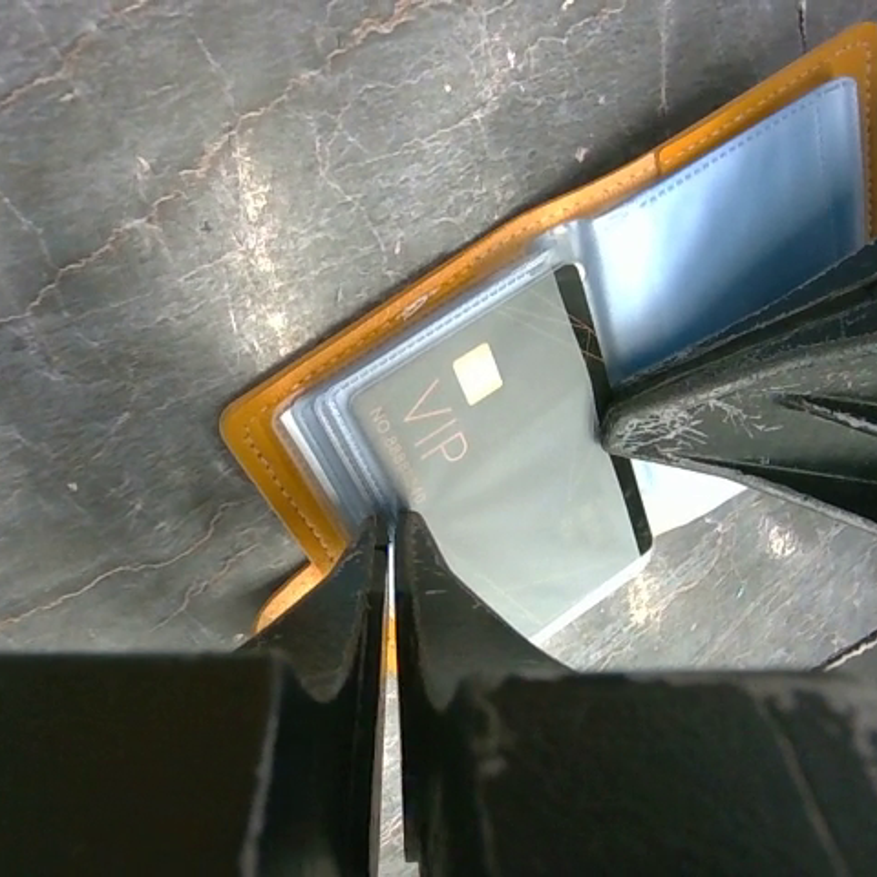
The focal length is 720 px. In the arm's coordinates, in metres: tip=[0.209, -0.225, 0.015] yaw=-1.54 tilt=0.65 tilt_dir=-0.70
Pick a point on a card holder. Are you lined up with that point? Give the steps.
Card holder: at (850, 55)
Where the gripper would land if it went straight down: (372, 516)
Gap right in the image: about 0.114 m
Gap up in the image: about 0.093 m
Image right, in the arm's axes = (cos(yaw), sin(yaw)) = (cos(-1.54), sin(-1.54)) = (0.031, -1.000)
Image up, in the arm's axes = (-sin(yaw), cos(yaw)) = (1.000, 0.031)
Move = gap right * image right + gap up * image up = 0.114 * (0.031, -1.000) + 0.093 * (1.000, 0.031) = (0.097, -0.111) m
Goal = tip + move = (0.209, -0.225) + (0.097, -0.111) = (0.306, -0.336) m
Length of the move = sqrt(0.097^2 + (-0.111)^2) = 0.147 m
Lined up (within 0.02 m)? 0.147 >= 0.02, so no
